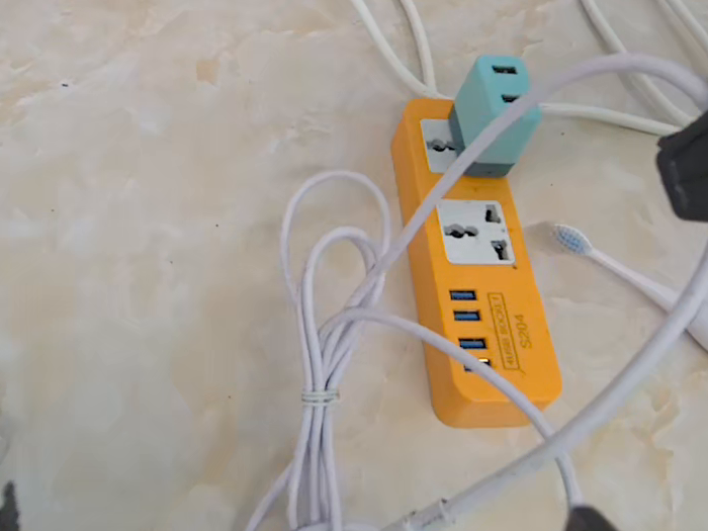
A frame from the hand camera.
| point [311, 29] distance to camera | 42.6 cm |
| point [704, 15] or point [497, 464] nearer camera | point [497, 464] |
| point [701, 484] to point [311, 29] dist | 30.9 cm |
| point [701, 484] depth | 33.5 cm |
